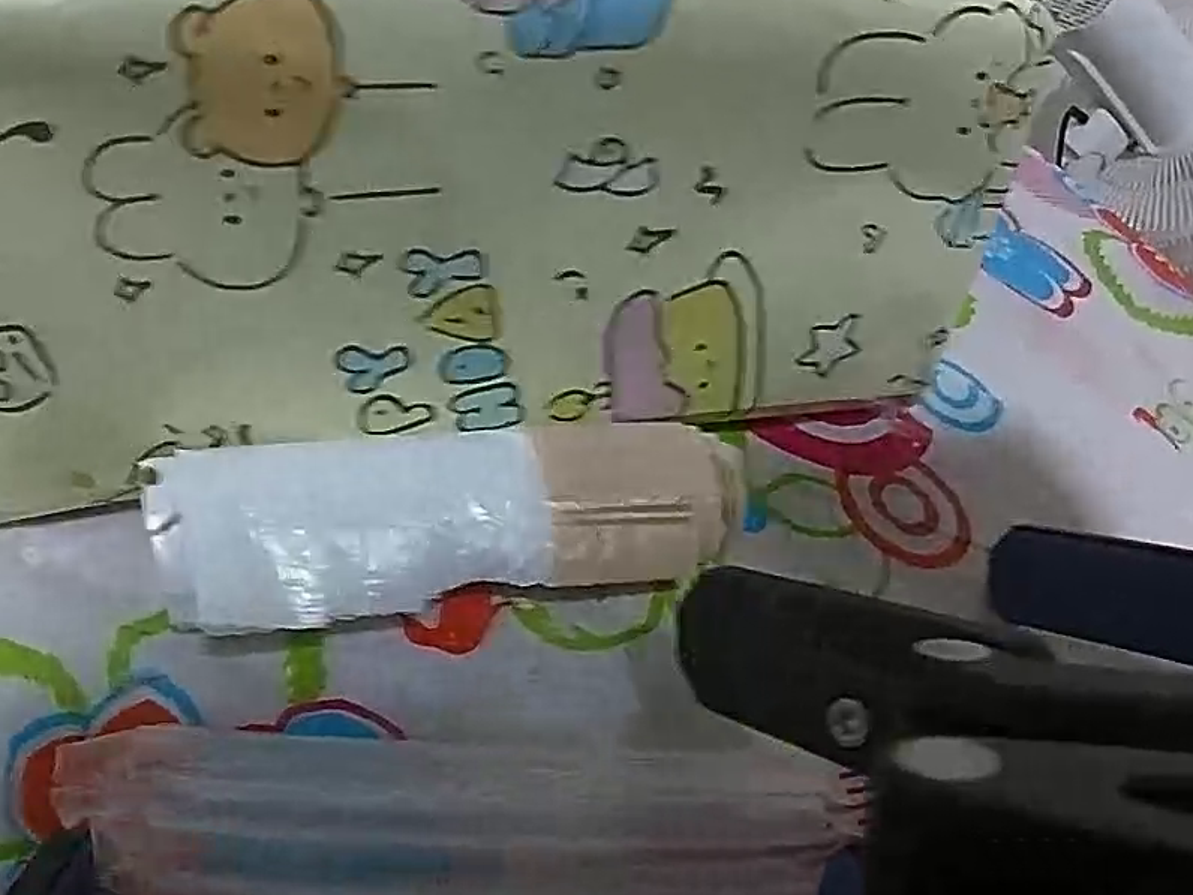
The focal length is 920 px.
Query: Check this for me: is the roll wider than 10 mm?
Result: yep
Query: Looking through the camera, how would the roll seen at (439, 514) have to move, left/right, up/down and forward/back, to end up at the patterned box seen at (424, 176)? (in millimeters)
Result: 2 mm left / 43 mm up / 24 mm back
